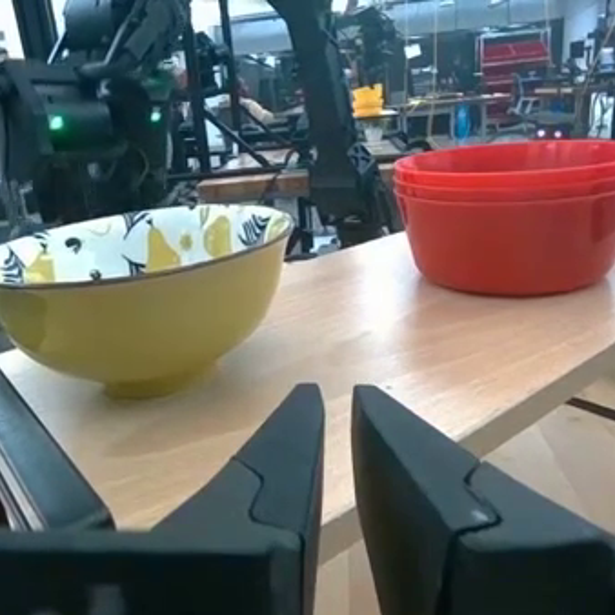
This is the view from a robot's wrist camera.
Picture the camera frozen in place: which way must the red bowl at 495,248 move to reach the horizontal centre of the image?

left

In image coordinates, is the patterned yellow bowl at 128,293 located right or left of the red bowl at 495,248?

left

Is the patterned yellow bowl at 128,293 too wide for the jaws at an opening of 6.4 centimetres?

Yes.

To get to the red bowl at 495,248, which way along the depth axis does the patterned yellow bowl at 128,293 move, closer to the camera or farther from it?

farther

